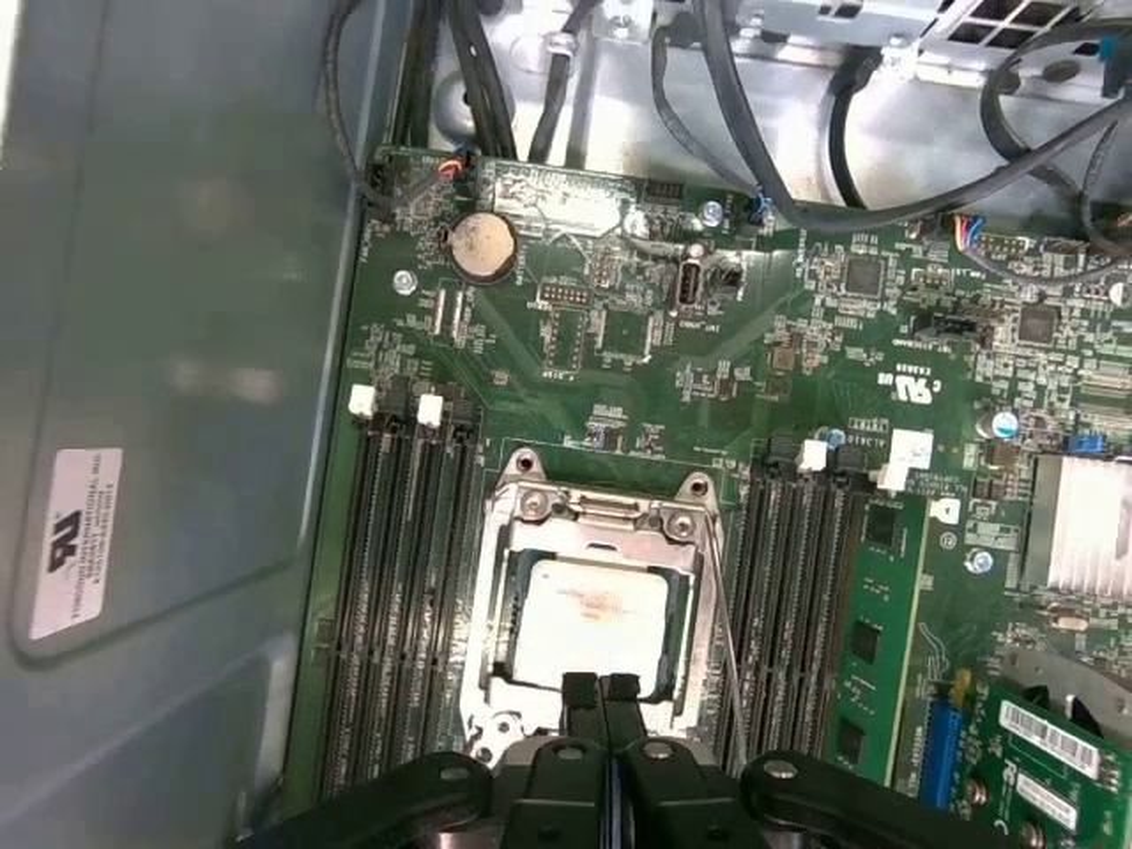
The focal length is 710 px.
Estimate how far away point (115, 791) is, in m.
0.14
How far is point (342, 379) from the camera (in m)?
0.23
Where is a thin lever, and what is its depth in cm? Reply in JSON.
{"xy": [731, 664], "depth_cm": 22.1}
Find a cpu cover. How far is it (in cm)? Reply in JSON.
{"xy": [591, 510], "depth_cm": 21.8}
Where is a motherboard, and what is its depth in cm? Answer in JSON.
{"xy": [604, 335], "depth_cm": 22.5}
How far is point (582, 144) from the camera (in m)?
0.24
